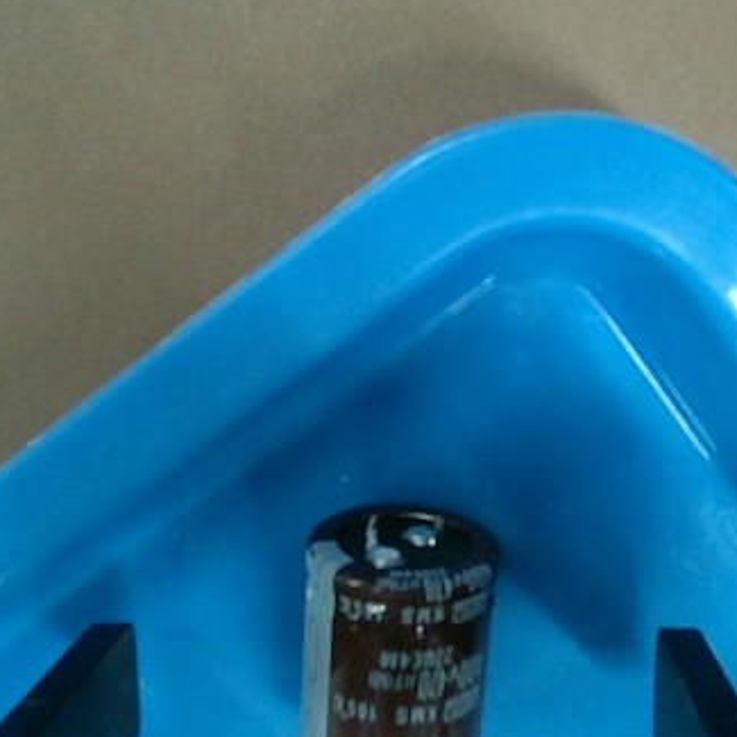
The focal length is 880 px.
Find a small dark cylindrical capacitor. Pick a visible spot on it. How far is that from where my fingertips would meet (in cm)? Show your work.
Where the fingertips would meet: pixel (396, 675), depth ≈ 16.4 cm
Small dark cylindrical capacitor: pixel (402, 577), depth ≈ 12.6 cm
Ahead = object depth - fingertip depth = 12.6 - 16.4 = -3.8 cm
Right of the fingertips ≈ 0.3 cm
Down from the fingertips ≈ -2.9 cm
Distance = √(ahead² + right² + down²) = √((-3.8)² + 0.3² + (-2.9)²) = 4.8 cm
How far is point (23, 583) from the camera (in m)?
0.125
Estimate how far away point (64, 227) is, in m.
0.144
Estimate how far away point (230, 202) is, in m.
0.143
